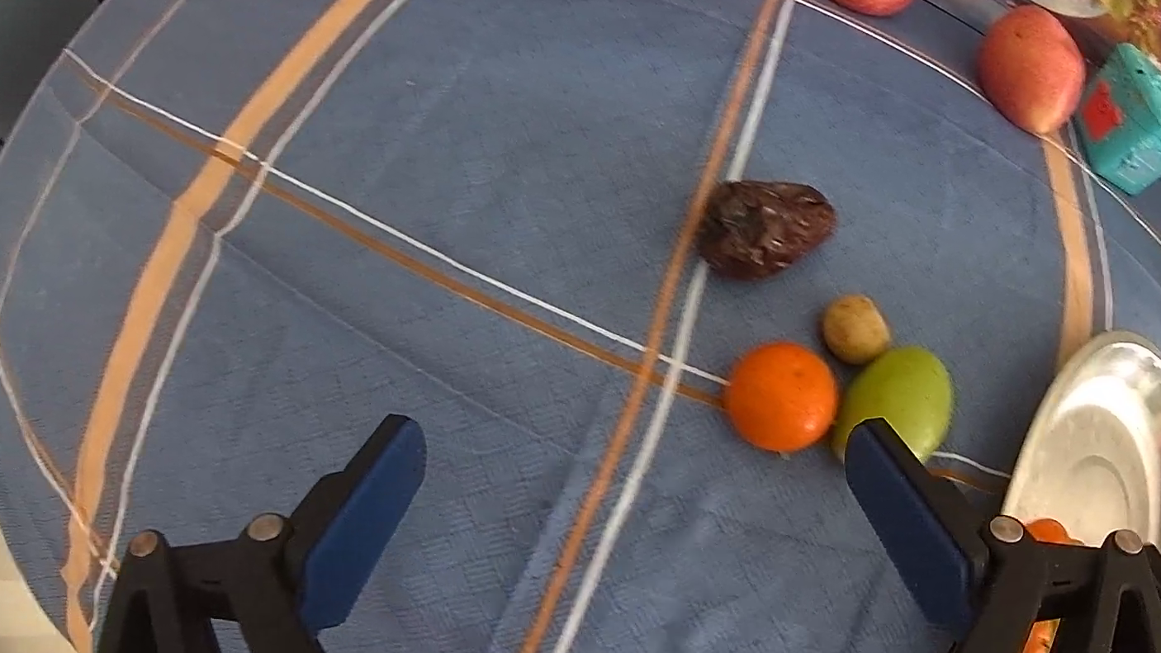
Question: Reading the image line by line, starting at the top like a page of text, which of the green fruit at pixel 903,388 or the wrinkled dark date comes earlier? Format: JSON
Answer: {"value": "the wrinkled dark date"}

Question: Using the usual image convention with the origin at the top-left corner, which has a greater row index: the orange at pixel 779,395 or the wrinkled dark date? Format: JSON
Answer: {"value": "the orange"}

